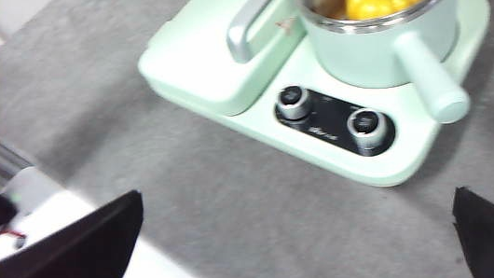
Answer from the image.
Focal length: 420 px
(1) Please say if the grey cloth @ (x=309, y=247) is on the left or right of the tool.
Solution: Right
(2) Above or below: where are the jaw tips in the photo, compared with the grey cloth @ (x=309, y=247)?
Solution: Above
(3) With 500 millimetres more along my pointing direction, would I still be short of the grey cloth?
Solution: No
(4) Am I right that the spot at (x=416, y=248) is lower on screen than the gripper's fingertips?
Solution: Yes
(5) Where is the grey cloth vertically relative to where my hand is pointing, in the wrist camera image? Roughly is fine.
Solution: Down 204 millimetres
